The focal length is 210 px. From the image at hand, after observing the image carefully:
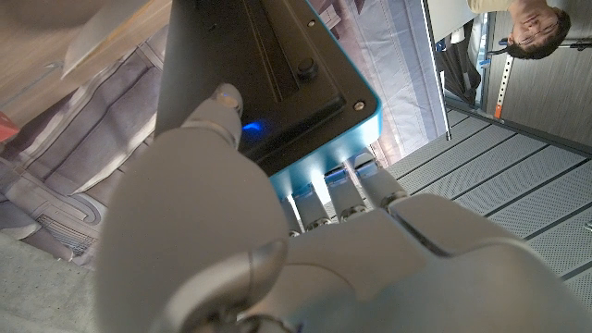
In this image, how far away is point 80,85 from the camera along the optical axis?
61.5 centimetres

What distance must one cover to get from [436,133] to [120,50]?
129.8 centimetres

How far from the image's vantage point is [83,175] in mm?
747

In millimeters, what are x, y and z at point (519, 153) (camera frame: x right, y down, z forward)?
(1881, -154, 1712)

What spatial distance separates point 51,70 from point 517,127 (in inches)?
112.05

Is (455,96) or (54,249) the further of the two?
(455,96)

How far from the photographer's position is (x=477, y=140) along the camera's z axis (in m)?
1.967

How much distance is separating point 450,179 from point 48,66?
93.15 inches

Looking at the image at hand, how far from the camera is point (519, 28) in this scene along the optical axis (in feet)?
4.144

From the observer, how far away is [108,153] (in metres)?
0.731

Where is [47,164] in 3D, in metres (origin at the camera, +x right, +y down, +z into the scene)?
(-0.834, -0.028, 0.700)

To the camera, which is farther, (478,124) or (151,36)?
(478,124)

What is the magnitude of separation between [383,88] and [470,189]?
1.470 meters

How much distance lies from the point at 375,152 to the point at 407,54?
38.8 cm

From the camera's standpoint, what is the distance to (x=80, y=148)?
70.4cm

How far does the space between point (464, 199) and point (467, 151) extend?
0.535 metres

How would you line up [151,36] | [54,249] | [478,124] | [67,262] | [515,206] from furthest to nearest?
[478,124], [515,206], [67,262], [54,249], [151,36]

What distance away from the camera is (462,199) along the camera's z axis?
1689 mm

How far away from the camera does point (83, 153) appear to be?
0.714 meters

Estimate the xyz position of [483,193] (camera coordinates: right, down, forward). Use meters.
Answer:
(1.518, 0.151, 1.644)

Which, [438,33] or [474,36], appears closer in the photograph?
[438,33]

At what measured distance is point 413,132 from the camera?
100.8 centimetres

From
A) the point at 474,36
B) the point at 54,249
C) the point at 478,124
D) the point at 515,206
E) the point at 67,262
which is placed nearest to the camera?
the point at 54,249
